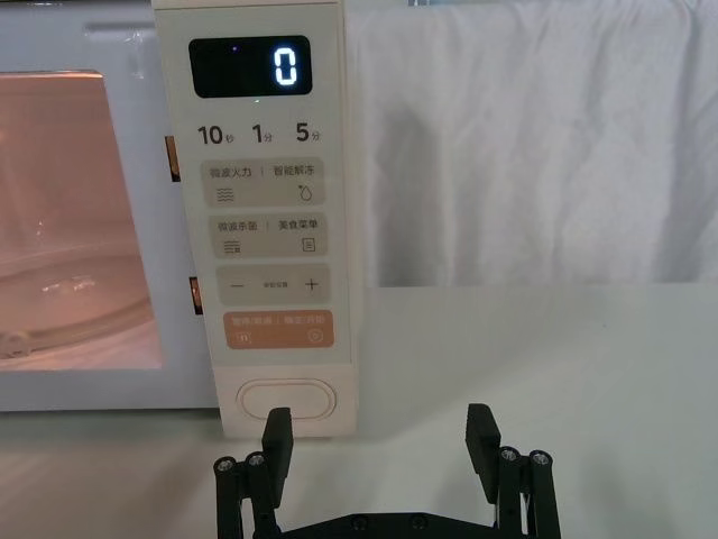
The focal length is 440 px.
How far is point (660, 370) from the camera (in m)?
0.350
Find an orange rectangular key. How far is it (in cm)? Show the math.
Position in the image: (282, 328)
Edge pixels: (224, 329), (333, 329)
Size in the image = 333 - 224 = 109 px
Actual size ≈ 5.9 cm
Distance = focal length * actual size / size in the image = 440 * 5.9 / 109 = 23.8 cm
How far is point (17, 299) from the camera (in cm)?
39.7
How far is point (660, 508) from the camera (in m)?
0.236
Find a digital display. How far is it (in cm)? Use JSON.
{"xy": [249, 66], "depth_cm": 19.2}
